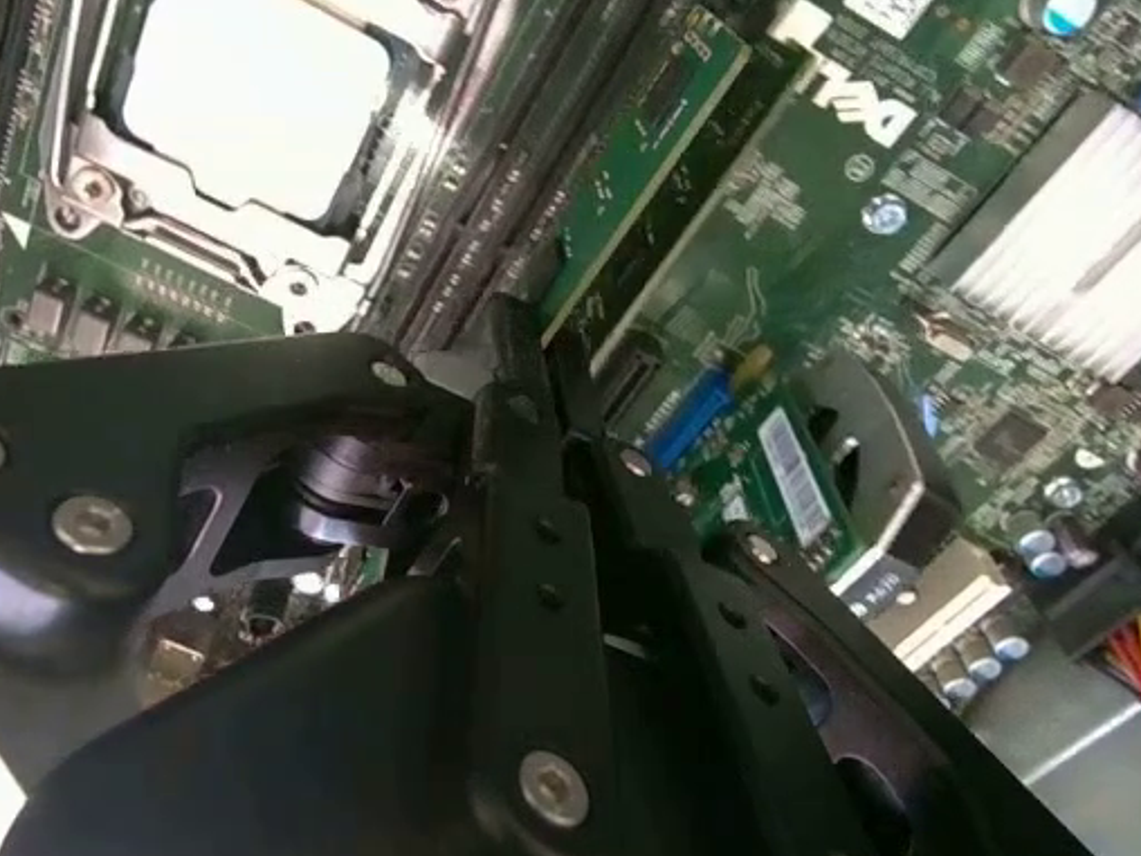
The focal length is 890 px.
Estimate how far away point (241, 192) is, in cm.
17.9
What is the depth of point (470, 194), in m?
0.181
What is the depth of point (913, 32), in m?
0.160
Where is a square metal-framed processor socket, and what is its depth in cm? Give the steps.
Pixel: (281, 43)
Endpoints: (56, 55), (469, 118)
Size in pixels = √((469 − 56)² + (118 − 55)²) = 418 px
Real size ≈ 8.1 cm
Distance from the camera = focal length × real size / size in pixels = 890 × 8.1 / 418 = 17.2 cm
